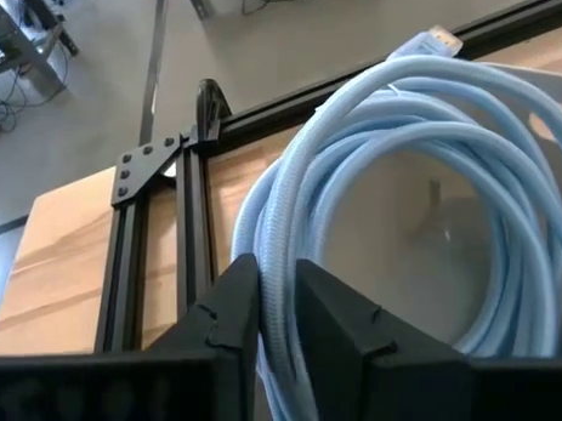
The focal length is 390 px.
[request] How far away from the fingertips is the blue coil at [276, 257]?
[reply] About 6mm from the blue coil at [276, 257].
